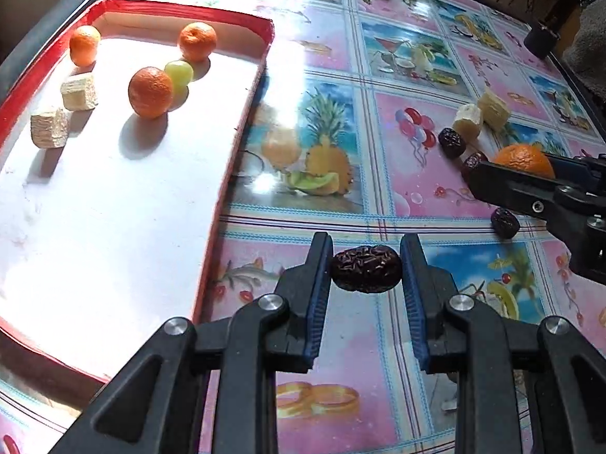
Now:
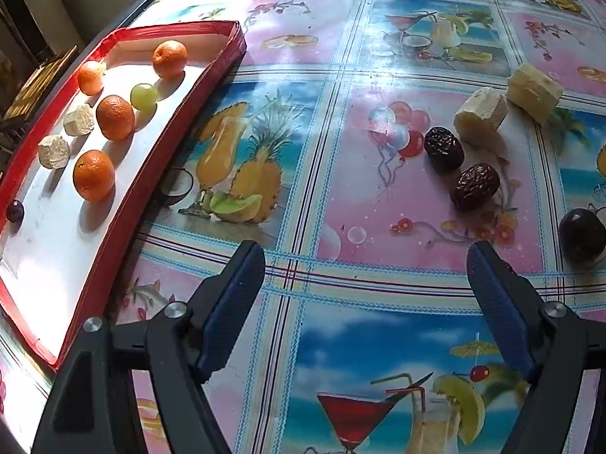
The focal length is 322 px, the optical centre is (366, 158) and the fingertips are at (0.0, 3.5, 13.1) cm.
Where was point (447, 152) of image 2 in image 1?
[460, 144]
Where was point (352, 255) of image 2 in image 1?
[418, 211]
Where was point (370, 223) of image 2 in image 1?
[421, 190]
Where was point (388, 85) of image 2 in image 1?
[398, 94]
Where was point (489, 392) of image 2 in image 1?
[514, 289]
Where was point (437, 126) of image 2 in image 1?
[447, 127]
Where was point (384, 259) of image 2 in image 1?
[436, 212]
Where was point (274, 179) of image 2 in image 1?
[343, 160]
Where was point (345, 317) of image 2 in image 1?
[427, 253]
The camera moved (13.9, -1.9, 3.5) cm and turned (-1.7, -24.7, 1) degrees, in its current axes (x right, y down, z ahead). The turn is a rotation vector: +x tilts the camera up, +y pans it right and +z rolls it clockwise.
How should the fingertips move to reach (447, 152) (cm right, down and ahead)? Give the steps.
Match in image 1: (460, 144)
Lens distortion: small
Without the rotation = (460, 144) rotated by (1.7, 24.7, -1) degrees = (646, 126)
Parallax in x = 646 - 447 = 199 px
Pixels from centre = 646 - 366 = 280 px
Depth = (focal length * move right - pixels from centre * move ahead) / parallax = (322 * 13.9 - 280 * 3.5) / 199 = (4475.8 - 980) / 199 = 3495.8 / 199 = 17.6 cm
Right of the camera: about 4.6 cm
Down from the camera: about -0.3 cm
Offset = (right, down, depth) - fingertips = (4.6, -0.3, 17.6) - (0.0, 3.5, 13.1) = (4.6, -3.8, 4.5) cm
Between the fingers? no
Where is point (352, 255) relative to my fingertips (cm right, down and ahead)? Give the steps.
Match in image 1: (418, 211)
Lens distortion: small
Without the rotation = (418, 211) rotated by (1.7, 24.7, -1) degrees = (583, 208)
Parallax in x = 583 - 352 = 231 px
Pixels from centre = 583 - 366 = 217 px
Depth = (focal length * move right - pixels from centre * move ahead) / parallax = (322 * 13.9 - 217 * 3.5) / 231 = (4475.8 - 759.5) / 231 = 3716.3 / 231 = 16.1 cm
Right of the camera = (x - centre x) * depth / focal length = (352 - 366) * 16.1 / 322 = -0.7 cm
Down from the camera = (y - centre y) * depth / focal length = (255 - 158) * 16.1 / 322 = 4.9 cm
Offset = (right, down, depth) - fingertips = (-0.7, 4.9, 16.1) - (0.0, 3.5, 13.1) = (-0.7, 1.4, 3.0) cm
Between the fingers? no
